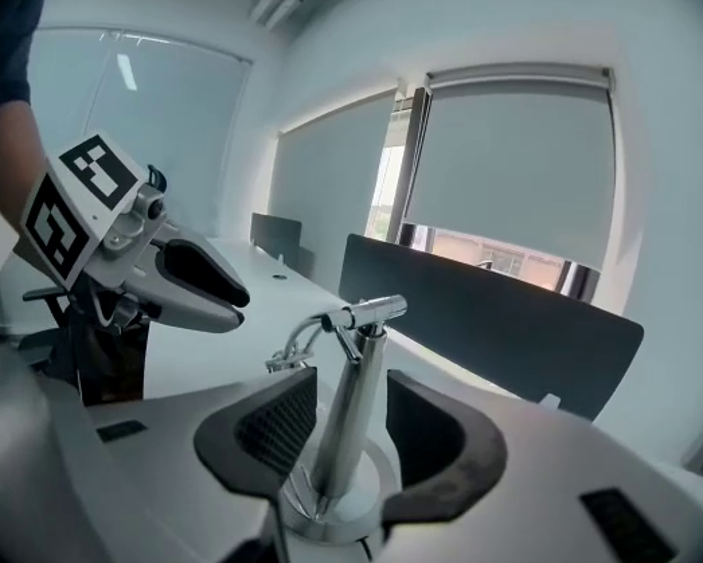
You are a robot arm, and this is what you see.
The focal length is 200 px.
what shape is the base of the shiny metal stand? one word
Round
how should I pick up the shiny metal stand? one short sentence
Grip it firmly around the upright stem and lift slowly, watching for the cable.
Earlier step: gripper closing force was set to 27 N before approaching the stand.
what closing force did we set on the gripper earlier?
27 N
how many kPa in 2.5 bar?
250 kPa
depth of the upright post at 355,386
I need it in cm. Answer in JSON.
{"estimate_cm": 13}
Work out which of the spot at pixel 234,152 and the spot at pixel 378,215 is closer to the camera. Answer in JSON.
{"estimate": "spot at pixel 378,215"}
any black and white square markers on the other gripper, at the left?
Yes, there are black and white square markers on it.
